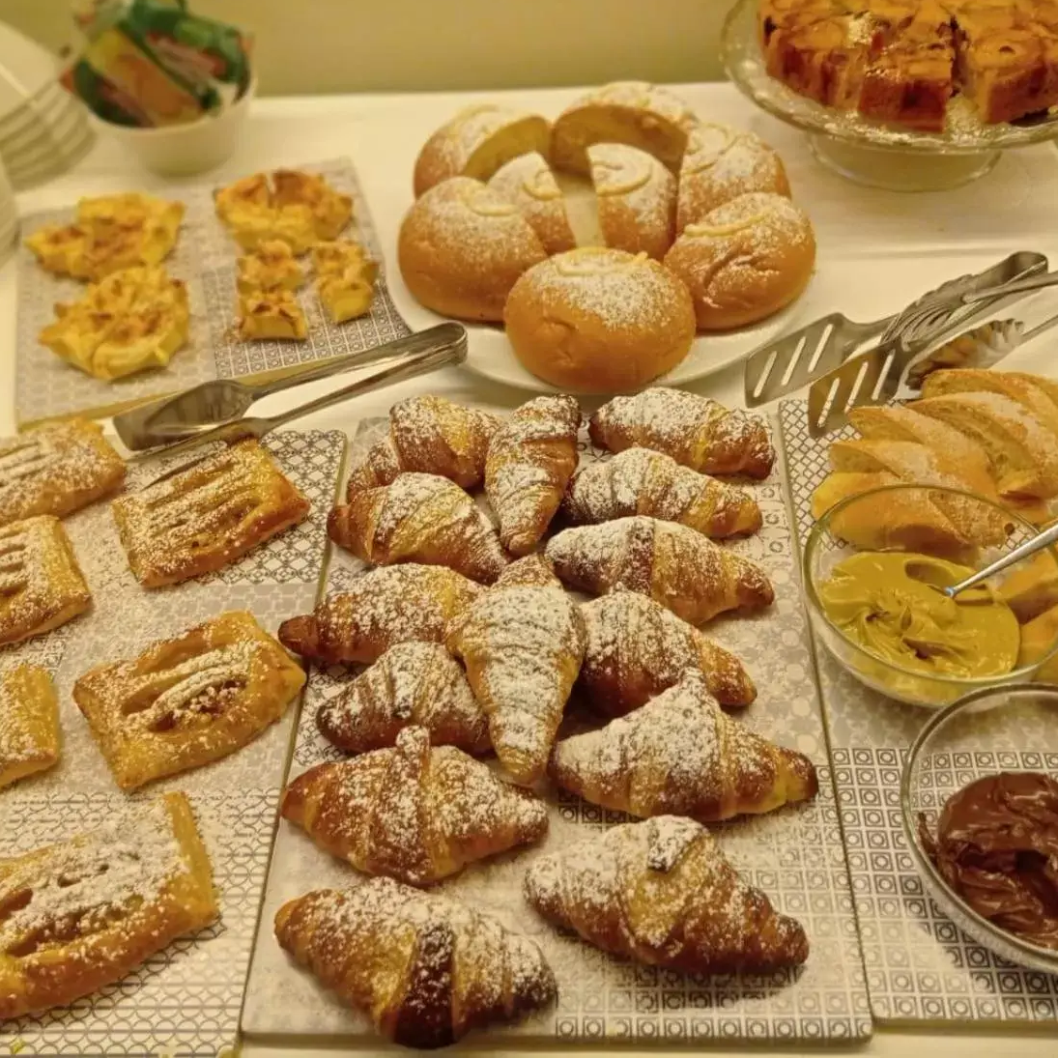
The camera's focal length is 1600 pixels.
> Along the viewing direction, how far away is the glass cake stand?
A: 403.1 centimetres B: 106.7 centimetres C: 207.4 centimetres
B: 106.7 centimetres
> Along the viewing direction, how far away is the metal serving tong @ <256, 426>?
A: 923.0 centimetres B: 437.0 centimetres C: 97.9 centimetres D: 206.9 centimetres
C: 97.9 centimetres
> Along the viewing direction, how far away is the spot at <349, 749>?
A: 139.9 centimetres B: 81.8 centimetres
B: 81.8 centimetres
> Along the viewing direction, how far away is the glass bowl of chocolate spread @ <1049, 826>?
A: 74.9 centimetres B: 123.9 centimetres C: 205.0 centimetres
A: 74.9 centimetres
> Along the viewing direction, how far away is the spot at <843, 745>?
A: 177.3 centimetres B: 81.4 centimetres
B: 81.4 centimetres
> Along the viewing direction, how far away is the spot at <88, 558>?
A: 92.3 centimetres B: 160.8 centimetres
A: 92.3 centimetres
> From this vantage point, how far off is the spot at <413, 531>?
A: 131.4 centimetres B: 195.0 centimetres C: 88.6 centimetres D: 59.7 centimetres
C: 88.6 centimetres
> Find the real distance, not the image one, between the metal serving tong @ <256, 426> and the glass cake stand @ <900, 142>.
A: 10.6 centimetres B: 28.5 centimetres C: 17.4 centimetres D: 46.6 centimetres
D: 46.6 centimetres
